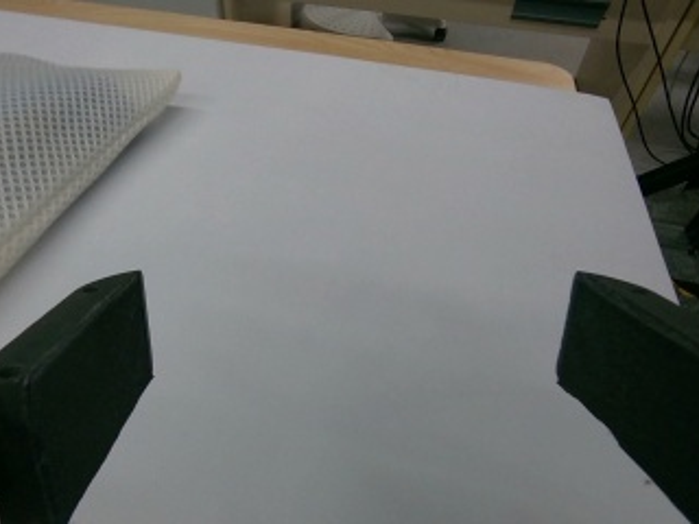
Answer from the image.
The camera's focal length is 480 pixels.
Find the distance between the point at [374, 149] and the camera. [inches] It's about 10.4 in away.
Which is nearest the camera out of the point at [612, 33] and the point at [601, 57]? The point at [612, 33] is nearer the lens.
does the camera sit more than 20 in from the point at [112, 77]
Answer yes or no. no
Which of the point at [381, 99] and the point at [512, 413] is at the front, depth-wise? It looks like the point at [512, 413] is nearer.
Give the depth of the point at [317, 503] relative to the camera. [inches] It's about 5.2 in away.
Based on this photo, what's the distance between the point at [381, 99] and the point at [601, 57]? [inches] Estimated: 58.6 in.
